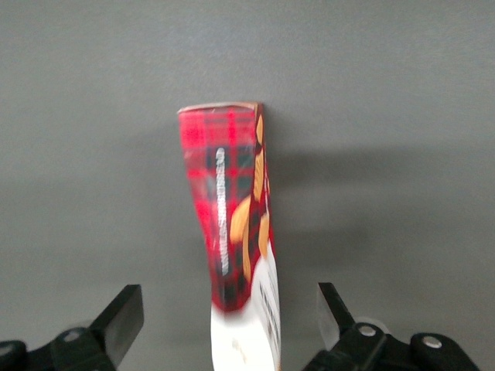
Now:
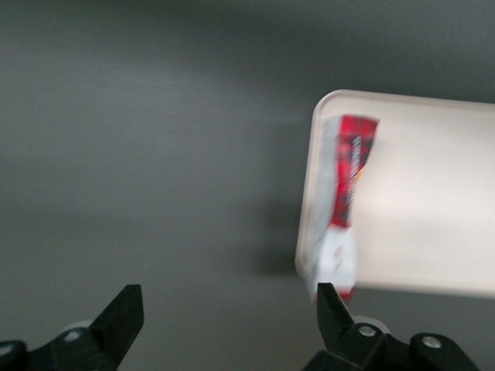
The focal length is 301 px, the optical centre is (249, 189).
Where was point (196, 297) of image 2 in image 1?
[457, 278]
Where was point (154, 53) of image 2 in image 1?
out of view
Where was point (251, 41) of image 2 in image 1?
out of view
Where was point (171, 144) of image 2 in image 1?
[393, 38]
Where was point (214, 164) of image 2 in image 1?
[475, 53]
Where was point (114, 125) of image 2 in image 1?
[290, 29]
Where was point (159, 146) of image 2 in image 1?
[373, 47]
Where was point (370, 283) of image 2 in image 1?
out of view
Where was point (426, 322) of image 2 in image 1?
out of view
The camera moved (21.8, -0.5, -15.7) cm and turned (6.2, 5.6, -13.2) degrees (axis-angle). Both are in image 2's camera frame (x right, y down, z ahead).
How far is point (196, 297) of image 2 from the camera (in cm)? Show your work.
In image 1: (457, 278)
Lens distortion: small
With the camera's turn undone = (457, 278) rotated by (-6.2, -5.6, 13.2) degrees = (396, 350)
Parallax in x = 396 - 196 = 200 px
Pixels from centre = 396 - 249 = 147 px
Depth = (focal length · move right - pixels from centre · move ahead) / parallax = (301 · 21.8 - 147 · (-15.7)) / 200 = (6561.8 - (-2307.9)) / 200 = 8869.7 / 200 = 44.3 cm
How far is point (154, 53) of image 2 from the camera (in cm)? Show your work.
In image 1: out of view, so can't triangulate
Depth by eye ≈ 39.8 cm
